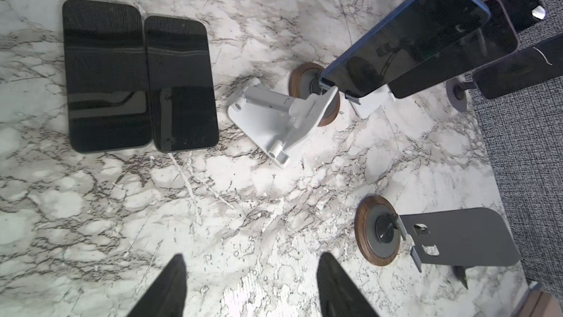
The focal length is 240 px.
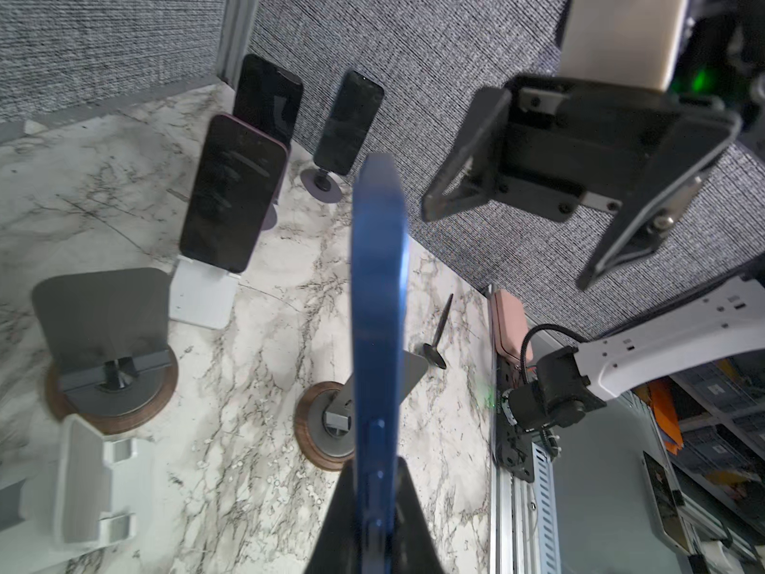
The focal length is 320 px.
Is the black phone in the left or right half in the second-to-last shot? left
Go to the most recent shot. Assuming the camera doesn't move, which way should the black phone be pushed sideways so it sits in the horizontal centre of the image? right
